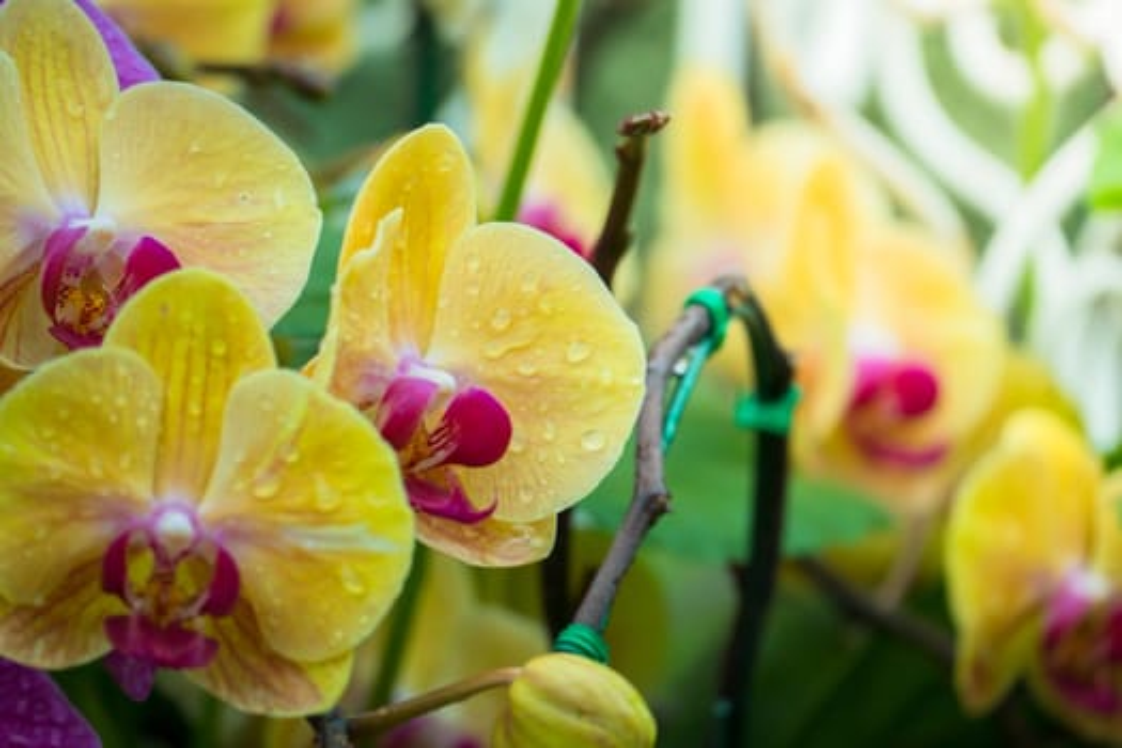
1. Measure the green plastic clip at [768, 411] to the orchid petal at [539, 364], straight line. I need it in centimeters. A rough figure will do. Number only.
14
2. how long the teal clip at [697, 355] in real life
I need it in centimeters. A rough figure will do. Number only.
3
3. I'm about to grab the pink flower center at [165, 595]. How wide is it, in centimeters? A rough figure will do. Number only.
2
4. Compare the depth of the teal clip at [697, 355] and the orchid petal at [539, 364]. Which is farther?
teal clip
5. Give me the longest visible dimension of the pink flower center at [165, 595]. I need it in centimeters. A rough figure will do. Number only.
3
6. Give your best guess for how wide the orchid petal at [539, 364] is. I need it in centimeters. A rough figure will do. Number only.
5
